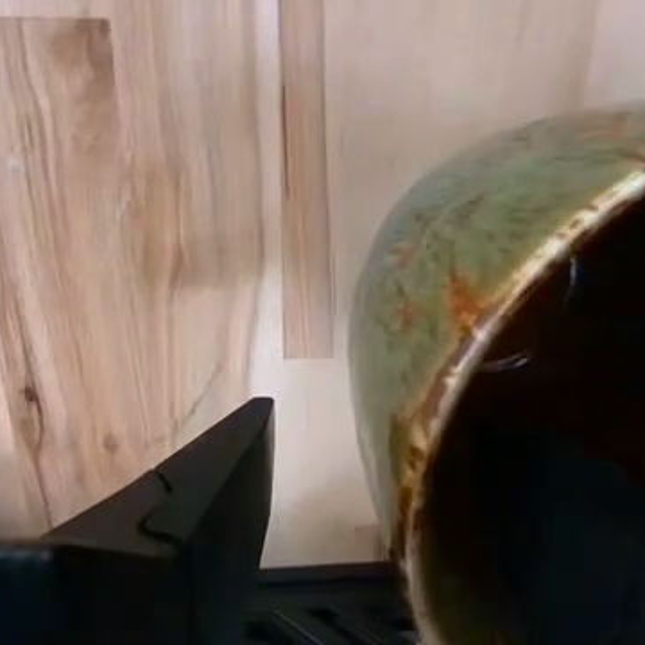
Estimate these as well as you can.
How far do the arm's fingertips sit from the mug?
89 millimetres.
